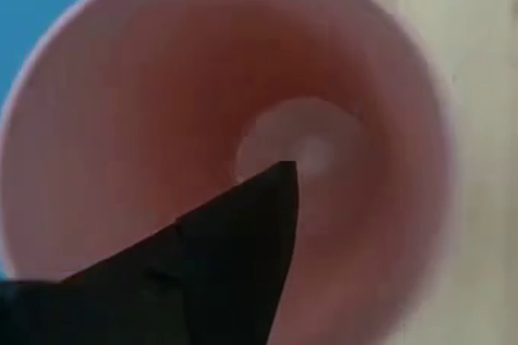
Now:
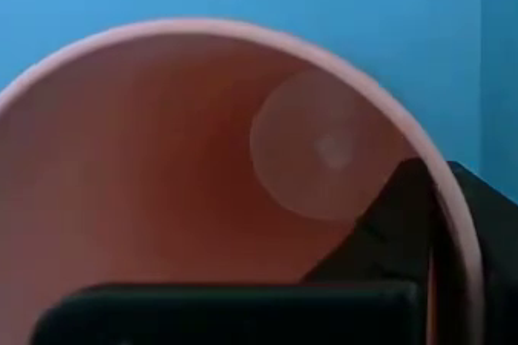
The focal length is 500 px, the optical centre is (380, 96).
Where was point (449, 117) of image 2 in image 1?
hidden
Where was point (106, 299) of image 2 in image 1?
on the gripper
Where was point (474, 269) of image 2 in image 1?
on the gripper
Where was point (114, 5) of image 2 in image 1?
out of view
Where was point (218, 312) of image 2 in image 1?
on the gripper
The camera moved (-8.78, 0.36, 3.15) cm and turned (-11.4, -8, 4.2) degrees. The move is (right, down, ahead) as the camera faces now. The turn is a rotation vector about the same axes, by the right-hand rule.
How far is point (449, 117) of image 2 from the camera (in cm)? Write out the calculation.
In image 1: hidden, so can't triangulate
Depth by eye ≈ 16.6 cm
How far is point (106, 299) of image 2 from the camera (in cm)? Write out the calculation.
In image 1: it moves with the camera, so can't triangulate
Depth by eye ≈ 3.5 cm
